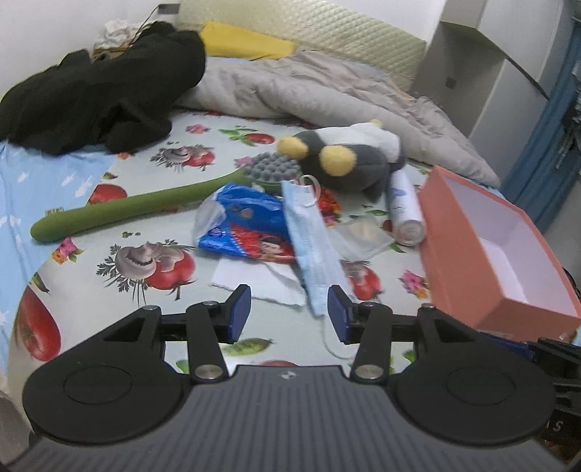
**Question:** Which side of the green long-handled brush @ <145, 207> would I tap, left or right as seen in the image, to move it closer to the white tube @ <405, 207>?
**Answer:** left

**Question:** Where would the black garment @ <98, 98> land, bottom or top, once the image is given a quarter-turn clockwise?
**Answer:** top

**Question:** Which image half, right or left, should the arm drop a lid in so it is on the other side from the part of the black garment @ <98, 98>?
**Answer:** right

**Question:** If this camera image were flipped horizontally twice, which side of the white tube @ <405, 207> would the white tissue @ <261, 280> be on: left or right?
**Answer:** left

